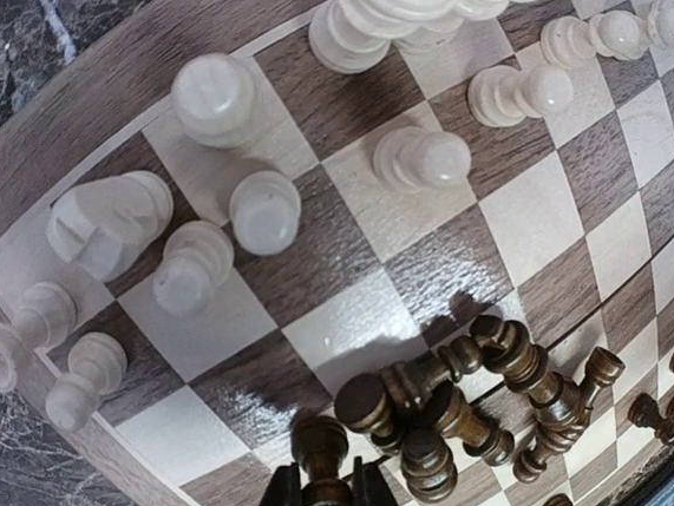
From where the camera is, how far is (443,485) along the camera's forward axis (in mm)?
92

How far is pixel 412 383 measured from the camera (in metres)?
0.099

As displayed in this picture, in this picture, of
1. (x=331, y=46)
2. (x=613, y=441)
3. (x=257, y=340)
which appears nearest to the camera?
(x=331, y=46)

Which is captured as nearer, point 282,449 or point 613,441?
point 282,449

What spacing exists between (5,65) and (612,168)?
0.644 feet

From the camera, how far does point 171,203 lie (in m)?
0.086

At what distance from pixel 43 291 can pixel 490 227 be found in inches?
4.61

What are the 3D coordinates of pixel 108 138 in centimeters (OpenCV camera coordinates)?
(-5.3, -2.7, 8.1)

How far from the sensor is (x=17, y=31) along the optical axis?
0.086 metres

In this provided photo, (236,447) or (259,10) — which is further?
(236,447)

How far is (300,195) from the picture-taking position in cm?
9.3

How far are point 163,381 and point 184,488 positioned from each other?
43 mm

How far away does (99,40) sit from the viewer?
0.246ft

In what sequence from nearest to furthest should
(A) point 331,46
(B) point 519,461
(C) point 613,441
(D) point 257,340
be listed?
(A) point 331,46, (D) point 257,340, (B) point 519,461, (C) point 613,441

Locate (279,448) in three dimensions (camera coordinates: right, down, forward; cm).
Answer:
(-1.7, 5.9, 11.1)

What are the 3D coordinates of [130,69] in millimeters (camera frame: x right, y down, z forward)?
(-47, -43, 78)

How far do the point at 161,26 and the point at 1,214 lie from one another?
63mm

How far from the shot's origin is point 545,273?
11.2 centimetres

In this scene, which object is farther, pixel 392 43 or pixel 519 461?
pixel 519 461

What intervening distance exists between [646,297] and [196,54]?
0.171 meters

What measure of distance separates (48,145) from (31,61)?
0.043 metres

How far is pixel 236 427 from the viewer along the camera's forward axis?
0.107 meters

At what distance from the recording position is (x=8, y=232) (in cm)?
8.1
